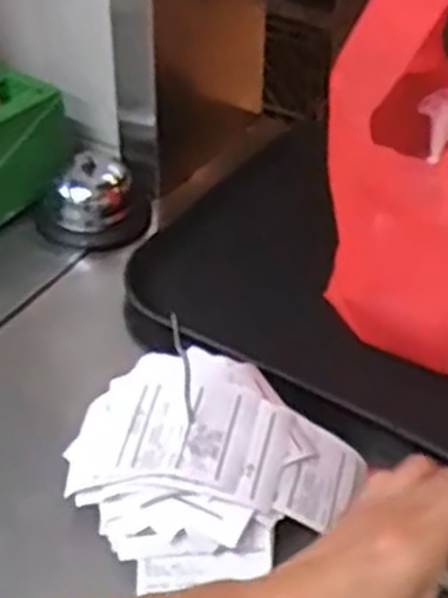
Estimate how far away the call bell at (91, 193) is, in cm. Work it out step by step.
Edges: (33, 213), (151, 213)
Actual size ~ 10.1 cm
Size in the image = 151 - 33 = 118 px
Focal length ~ 930 px
Depth = focal length * actual size / size in the image = 930 * 10.1 / 118 = 79.6 cm
